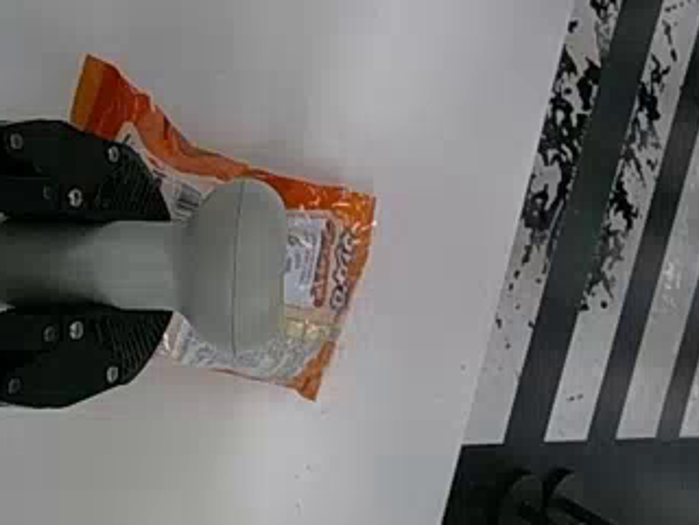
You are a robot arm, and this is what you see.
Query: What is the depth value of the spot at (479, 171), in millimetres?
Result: About 503mm from the camera.
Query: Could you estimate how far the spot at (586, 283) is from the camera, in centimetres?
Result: Approximately 219.1cm.
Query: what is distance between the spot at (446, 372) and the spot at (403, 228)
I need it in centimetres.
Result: Approximately 17.6cm.
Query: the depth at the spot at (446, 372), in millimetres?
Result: I'd say 523mm.
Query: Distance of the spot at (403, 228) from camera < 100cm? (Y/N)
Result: Y
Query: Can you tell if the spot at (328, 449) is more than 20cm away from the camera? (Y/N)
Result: Y
